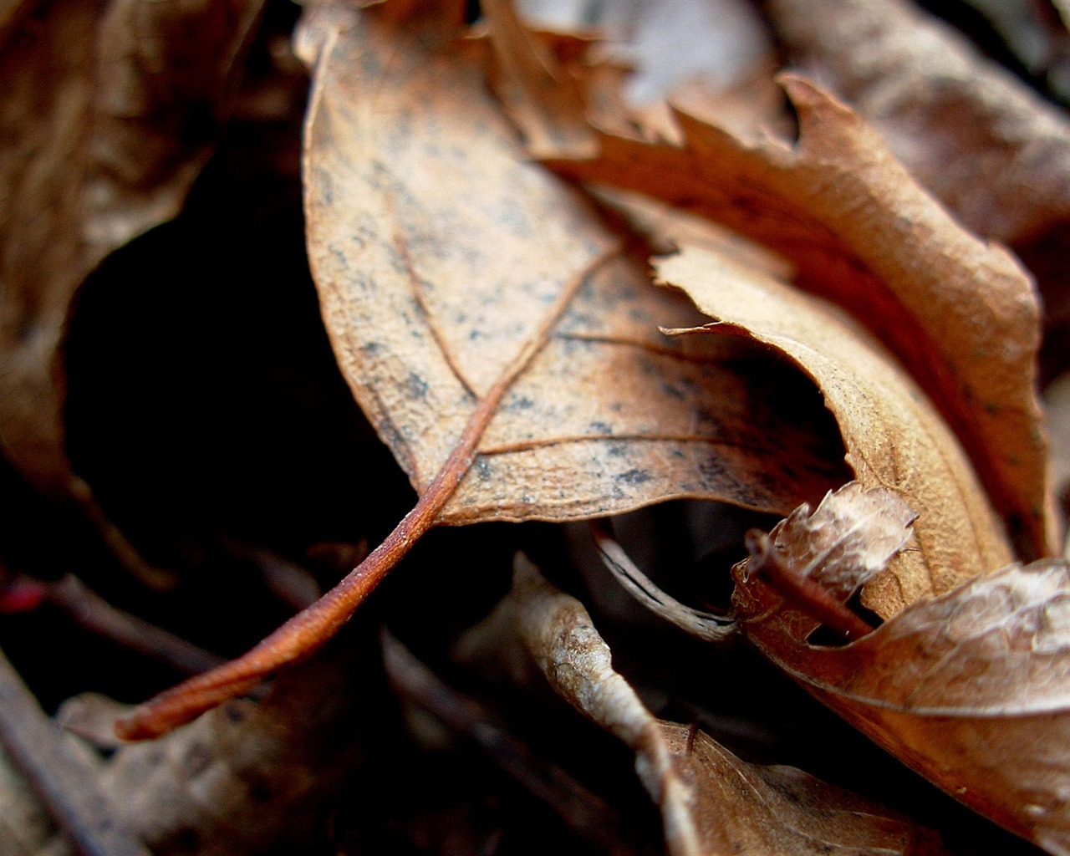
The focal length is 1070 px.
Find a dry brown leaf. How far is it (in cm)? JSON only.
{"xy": [875, 273], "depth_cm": 6.7}
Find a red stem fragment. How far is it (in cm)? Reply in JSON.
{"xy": [355, 581], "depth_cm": 5.1}
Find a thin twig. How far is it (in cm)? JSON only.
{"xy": [127, 627], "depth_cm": 6.9}
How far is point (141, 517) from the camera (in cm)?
7.1
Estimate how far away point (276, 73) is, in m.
0.07
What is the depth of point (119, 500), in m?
0.07
